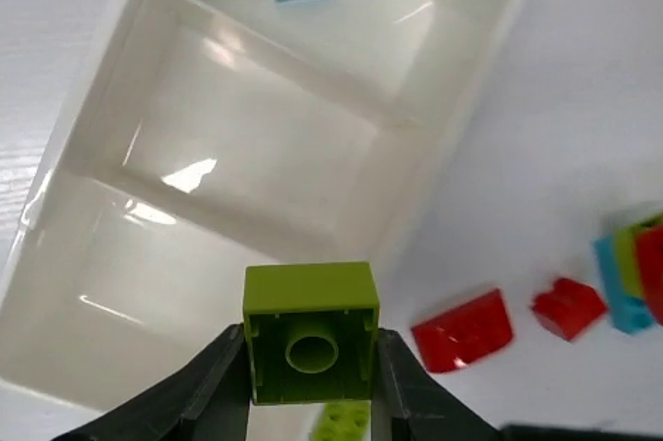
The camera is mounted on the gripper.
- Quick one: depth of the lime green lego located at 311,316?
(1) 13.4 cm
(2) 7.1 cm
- 1
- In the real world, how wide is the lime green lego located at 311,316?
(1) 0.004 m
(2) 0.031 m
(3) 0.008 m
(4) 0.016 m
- 2
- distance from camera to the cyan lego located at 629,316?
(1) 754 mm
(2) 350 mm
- 2
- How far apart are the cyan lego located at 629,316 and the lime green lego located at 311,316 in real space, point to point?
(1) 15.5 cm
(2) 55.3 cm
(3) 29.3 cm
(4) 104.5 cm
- 3
